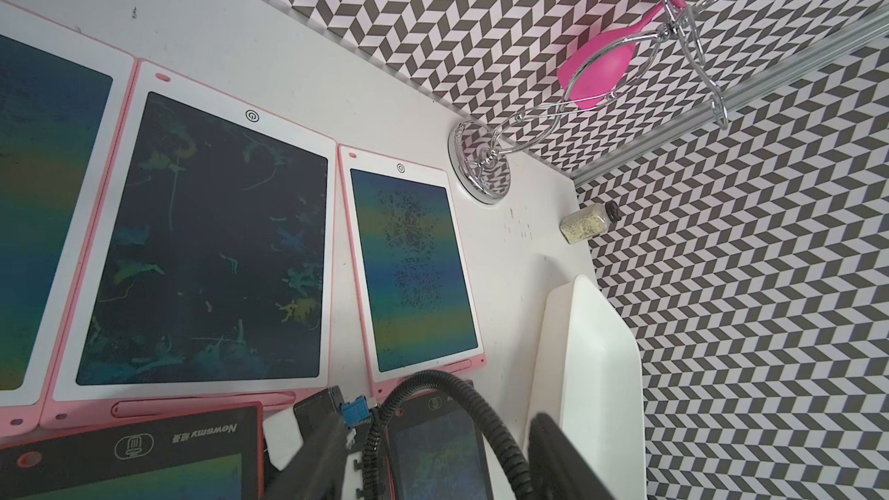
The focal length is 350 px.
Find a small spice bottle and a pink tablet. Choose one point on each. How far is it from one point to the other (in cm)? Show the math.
Small spice bottle: pixel (594, 219), depth ≈ 73.0 cm
Pink tablet: pixel (201, 314), depth ≈ 29.3 cm
Offset in the image plane ≈ 56.5 cm
Depth offset = 73.0 − 29.3 = 43.7 cm
Straight-line distance = √(offset in the image plane² + depth offset²) = √(56.5² + 43.7²) = 71.4 cm
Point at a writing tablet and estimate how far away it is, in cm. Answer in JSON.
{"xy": [166, 473], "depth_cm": 24.4}
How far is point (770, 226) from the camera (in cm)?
65.8
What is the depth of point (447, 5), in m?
0.500
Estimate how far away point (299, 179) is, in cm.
39.3
